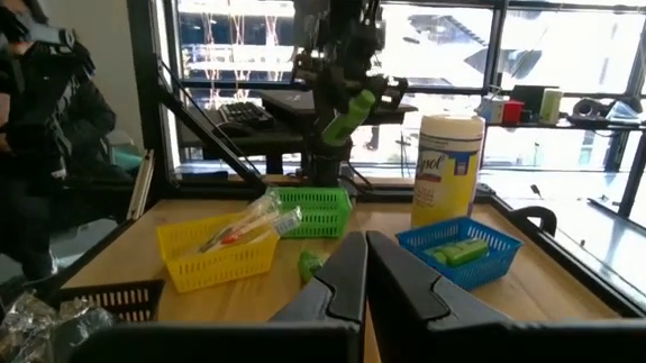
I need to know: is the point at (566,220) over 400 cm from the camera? no
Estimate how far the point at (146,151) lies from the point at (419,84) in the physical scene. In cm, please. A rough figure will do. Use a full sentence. The distance of the point at (419,84) from the point at (146,151) is about 315 cm.
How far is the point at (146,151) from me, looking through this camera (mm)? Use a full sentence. The depth of the point at (146,151) is 755 mm.
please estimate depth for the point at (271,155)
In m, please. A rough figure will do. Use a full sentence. From the viewpoint of this photo, the point at (271,155) is 1.10 m away.
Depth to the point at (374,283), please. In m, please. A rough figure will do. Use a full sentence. The point at (374,283) is at a depth of 0.09 m.
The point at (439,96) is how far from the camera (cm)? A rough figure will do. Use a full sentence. The point at (439,96) lies at roughly 351 cm from the camera.
